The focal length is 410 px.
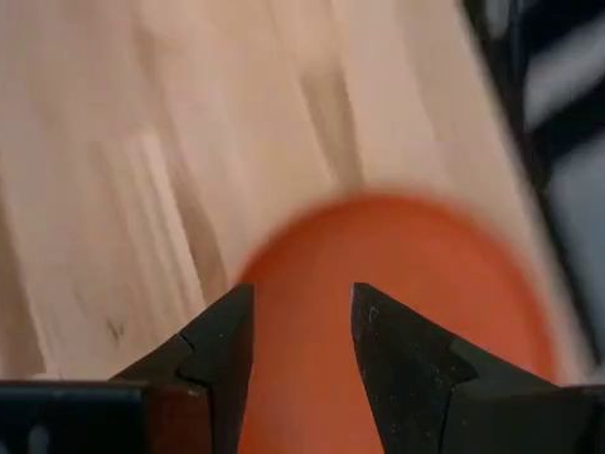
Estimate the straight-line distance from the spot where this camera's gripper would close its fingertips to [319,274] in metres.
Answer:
0.143

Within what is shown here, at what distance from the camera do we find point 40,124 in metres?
0.228

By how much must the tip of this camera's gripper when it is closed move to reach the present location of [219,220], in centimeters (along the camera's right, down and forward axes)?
(-5.3, -2.4, 13.9)

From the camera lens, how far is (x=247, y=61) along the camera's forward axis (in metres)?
0.269

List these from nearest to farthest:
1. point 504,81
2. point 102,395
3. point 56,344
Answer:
point 102,395, point 56,344, point 504,81

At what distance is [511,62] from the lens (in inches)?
12.80

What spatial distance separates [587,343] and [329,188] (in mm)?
220

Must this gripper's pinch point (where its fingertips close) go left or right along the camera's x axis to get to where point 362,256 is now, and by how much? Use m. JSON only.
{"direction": "right", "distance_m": 0.036}

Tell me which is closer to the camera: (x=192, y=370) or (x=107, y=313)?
(x=192, y=370)

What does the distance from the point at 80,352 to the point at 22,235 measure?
0.074 meters

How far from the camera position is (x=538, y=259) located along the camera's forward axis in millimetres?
307

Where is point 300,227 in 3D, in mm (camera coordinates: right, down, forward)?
(-2, 0, 253)

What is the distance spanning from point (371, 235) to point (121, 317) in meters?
0.157

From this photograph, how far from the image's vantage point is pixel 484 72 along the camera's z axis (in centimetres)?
31.8

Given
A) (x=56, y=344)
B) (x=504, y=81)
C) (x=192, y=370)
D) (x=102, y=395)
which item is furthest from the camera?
(x=504, y=81)

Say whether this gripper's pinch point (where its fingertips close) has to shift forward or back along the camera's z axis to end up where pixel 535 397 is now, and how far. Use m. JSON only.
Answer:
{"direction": "back", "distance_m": 0.064}

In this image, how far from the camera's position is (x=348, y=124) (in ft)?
0.925

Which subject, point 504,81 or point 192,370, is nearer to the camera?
point 192,370

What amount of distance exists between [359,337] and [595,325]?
29.7 centimetres

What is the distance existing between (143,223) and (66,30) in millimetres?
129

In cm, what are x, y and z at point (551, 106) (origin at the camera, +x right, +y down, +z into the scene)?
(19.2, -9.3, 33.0)

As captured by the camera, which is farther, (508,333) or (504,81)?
(504,81)

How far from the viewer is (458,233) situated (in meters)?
0.270

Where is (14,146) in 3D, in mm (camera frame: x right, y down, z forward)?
(-167, -46, 222)

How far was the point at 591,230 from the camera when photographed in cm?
32.3

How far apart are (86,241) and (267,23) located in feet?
0.607

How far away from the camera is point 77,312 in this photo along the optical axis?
21.9 centimetres
